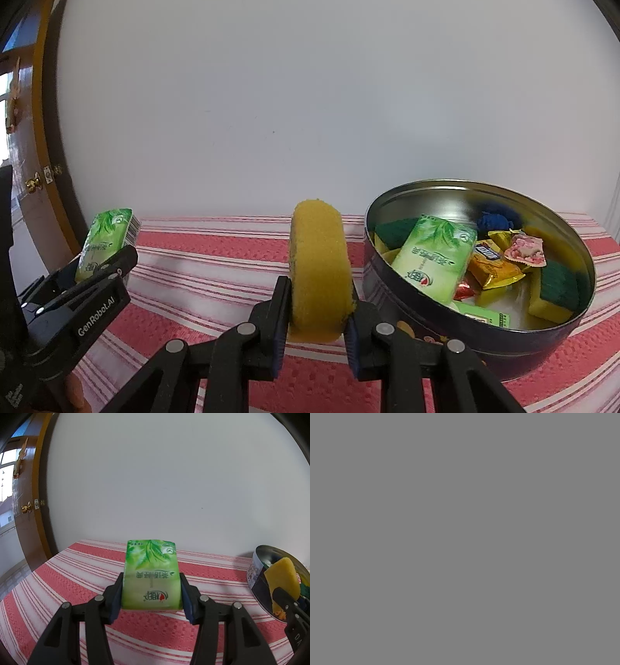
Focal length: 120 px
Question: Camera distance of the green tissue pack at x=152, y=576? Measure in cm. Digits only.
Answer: 10.1

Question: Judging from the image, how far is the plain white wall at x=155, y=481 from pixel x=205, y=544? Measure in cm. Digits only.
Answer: 24.7

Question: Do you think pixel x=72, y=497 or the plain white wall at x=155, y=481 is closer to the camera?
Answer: plain white wall at x=155, y=481

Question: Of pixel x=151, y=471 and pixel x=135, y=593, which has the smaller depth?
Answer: pixel x=135, y=593

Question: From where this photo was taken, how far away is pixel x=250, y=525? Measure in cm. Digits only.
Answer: 27.3

